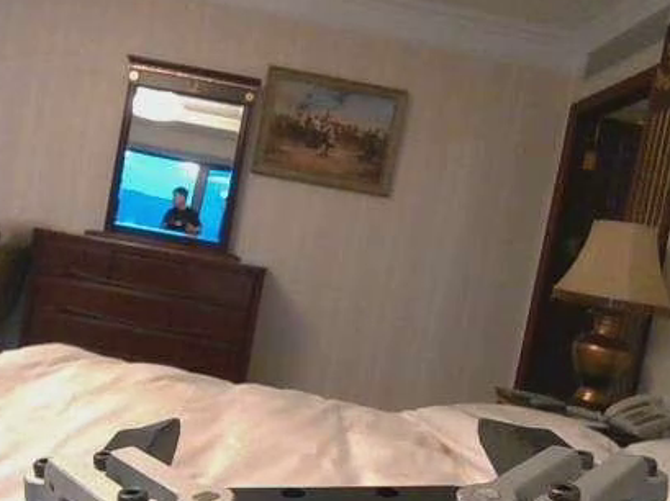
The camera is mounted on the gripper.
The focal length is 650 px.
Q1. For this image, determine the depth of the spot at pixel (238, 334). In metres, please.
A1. About 3.134 metres.

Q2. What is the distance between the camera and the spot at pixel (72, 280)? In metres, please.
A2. Roughly 3.044 metres.

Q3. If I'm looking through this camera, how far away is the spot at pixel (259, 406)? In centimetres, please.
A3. 146.8 centimetres, roughly.

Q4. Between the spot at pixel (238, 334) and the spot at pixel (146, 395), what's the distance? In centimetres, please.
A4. Roughly 177.7 centimetres in a straight line.

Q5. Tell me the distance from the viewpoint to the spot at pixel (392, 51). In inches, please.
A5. Roughly 145.7 inches.

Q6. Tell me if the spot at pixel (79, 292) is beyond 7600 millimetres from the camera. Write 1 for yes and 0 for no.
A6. 0

